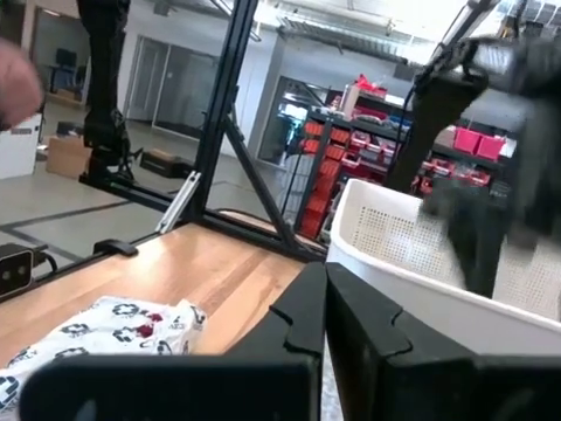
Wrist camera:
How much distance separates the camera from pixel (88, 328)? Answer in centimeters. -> Depth: 32.9cm.
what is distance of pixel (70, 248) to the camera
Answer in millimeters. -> Roughly 2260mm from the viewpoint.
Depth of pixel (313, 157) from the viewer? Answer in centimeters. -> 268.7cm or so.
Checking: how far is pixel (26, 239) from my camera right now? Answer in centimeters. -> Pixel (26, 239) sits about 221.8cm away.
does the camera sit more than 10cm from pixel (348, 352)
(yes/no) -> no
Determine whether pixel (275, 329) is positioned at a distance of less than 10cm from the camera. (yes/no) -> yes
